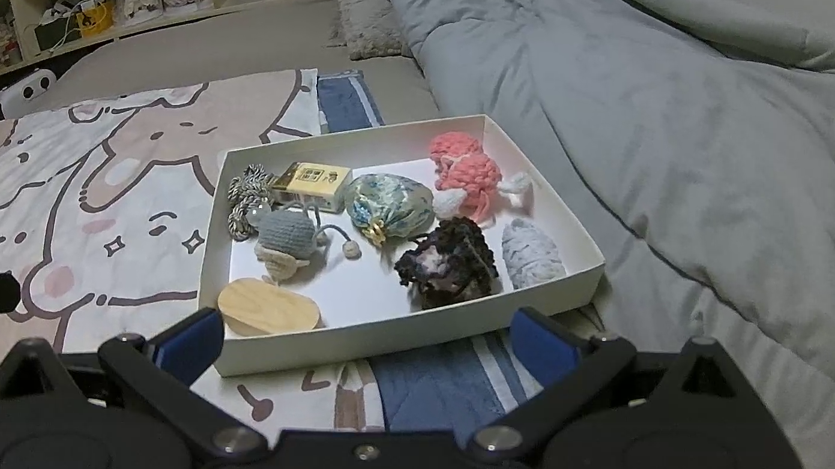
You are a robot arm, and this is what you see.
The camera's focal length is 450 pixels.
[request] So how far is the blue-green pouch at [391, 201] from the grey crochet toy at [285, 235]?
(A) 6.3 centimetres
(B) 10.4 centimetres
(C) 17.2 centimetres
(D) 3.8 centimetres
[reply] (B)
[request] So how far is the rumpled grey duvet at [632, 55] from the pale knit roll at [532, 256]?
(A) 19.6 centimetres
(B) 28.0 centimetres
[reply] (B)
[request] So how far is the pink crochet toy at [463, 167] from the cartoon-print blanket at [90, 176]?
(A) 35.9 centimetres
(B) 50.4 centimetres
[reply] (B)
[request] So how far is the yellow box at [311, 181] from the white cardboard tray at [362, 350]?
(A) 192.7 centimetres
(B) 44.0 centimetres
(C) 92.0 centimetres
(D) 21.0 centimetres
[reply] (D)
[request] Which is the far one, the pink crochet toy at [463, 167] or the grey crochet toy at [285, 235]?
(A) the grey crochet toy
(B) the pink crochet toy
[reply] (B)
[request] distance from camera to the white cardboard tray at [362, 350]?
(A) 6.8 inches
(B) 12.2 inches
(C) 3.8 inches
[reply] (B)
